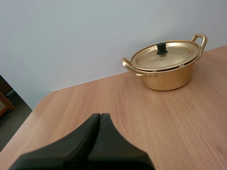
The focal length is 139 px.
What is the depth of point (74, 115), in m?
0.374
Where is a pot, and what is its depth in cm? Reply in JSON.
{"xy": [167, 73], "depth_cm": 30.1}
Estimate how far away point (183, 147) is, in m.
0.217
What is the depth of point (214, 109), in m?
0.259
